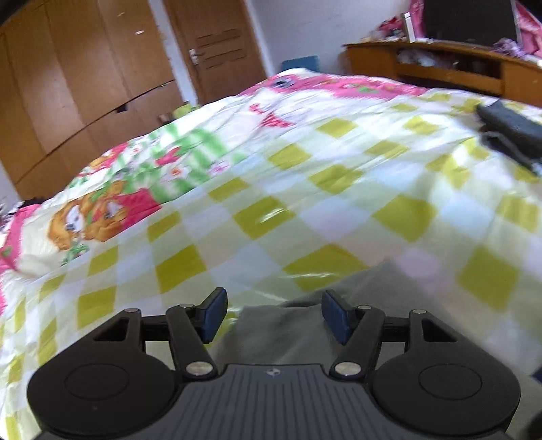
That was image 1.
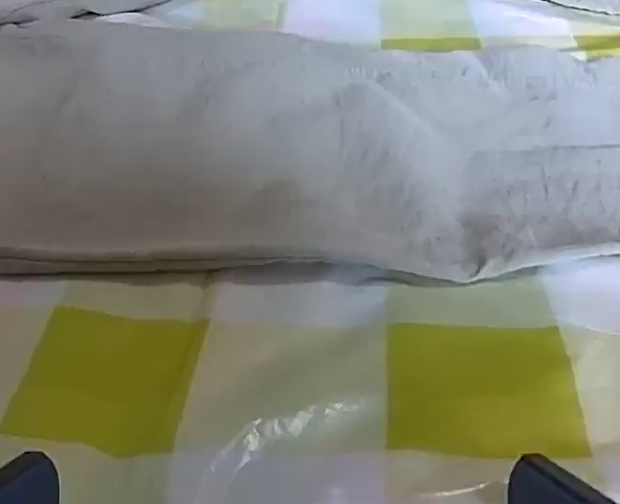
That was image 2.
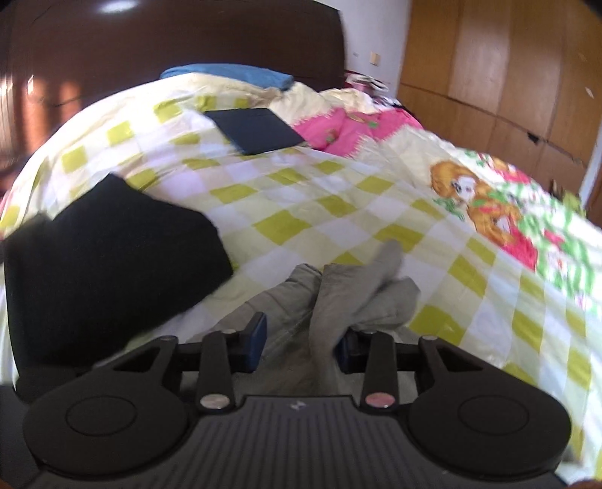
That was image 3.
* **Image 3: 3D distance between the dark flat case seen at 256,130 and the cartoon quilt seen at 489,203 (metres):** 0.568
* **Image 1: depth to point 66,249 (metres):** 0.437
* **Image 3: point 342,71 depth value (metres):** 1.212
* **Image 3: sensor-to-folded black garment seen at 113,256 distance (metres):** 0.230
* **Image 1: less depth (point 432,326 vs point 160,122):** point 432,326
